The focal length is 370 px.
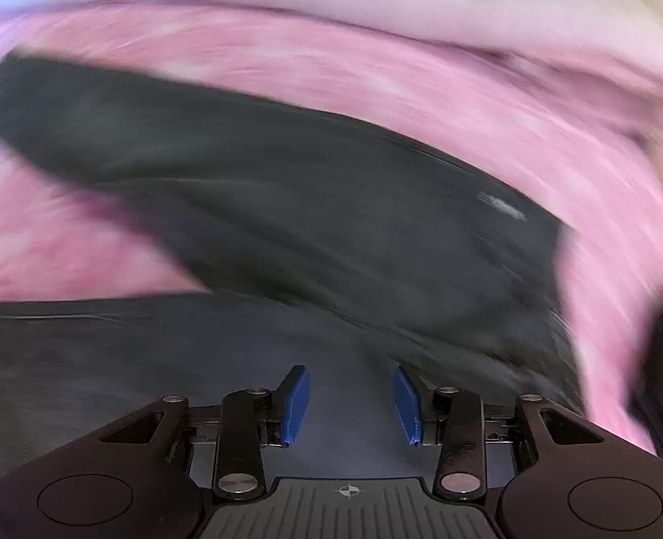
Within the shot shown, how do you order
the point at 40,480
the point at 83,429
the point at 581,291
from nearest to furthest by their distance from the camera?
the point at 40,480
the point at 83,429
the point at 581,291

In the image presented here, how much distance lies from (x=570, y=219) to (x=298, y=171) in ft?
1.036

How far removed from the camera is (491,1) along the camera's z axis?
18.64 inches

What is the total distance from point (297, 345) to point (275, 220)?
99 millimetres

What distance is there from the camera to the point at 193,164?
0.981ft

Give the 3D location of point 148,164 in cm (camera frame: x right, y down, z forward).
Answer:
(-15.6, -9.1, 29.0)

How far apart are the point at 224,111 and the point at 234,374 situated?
249 mm

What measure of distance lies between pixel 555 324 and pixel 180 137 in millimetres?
379

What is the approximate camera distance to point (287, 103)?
36.1 cm

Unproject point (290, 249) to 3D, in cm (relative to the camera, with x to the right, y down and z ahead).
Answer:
(-3.0, -1.4, 27.9)

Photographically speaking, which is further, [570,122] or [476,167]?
[570,122]

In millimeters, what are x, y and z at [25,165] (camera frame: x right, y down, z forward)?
(-297, -105, 270)

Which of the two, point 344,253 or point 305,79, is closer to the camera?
point 344,253

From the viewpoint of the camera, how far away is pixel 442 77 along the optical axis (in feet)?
1.517

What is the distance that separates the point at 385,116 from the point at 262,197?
178 mm

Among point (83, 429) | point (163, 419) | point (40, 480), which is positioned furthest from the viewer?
point (83, 429)

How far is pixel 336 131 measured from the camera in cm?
35.4

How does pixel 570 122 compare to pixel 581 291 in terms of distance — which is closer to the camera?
pixel 581 291

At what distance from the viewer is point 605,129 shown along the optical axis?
0.559 meters

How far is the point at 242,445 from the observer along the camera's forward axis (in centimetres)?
7.2

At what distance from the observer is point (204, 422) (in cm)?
8.7

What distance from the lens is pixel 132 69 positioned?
1.147 ft

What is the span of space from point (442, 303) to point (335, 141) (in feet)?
0.587
